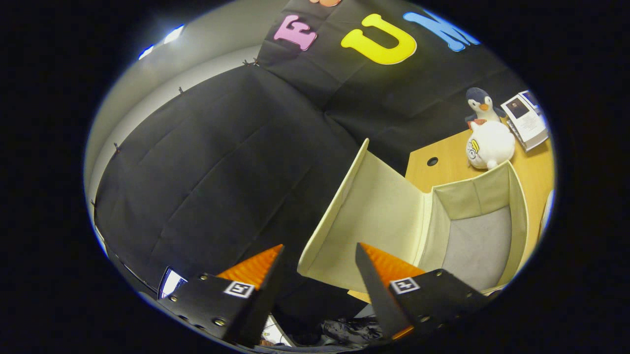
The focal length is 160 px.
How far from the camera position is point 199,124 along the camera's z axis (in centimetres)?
54.3

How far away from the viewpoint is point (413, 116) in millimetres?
642

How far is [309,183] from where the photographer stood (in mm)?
766

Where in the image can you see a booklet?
(525,121)

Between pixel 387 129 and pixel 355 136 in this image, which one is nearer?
pixel 387 129

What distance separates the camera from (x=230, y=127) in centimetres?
62.3

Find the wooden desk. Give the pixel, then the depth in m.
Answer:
[443,169], 0.478 m

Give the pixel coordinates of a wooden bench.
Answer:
(534,165)

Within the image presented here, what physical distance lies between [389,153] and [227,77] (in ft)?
3.73

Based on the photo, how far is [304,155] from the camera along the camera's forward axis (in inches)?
30.67

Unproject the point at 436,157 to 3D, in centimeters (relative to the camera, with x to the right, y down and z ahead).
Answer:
(50.3, -12.9, 55.2)

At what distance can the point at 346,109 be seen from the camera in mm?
838

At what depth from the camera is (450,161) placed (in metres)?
0.47

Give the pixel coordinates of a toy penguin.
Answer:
(480,107)

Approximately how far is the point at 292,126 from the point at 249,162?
306mm

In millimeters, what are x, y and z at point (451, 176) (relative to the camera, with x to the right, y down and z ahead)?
(457, -26, 421)

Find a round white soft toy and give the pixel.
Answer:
[490, 145]

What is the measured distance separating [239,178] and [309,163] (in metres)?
0.34

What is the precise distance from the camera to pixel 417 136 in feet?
2.34

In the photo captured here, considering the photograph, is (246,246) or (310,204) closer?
(246,246)

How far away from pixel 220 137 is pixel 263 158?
234 millimetres

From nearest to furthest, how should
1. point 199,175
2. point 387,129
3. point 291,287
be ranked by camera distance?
1. point 199,175
2. point 291,287
3. point 387,129
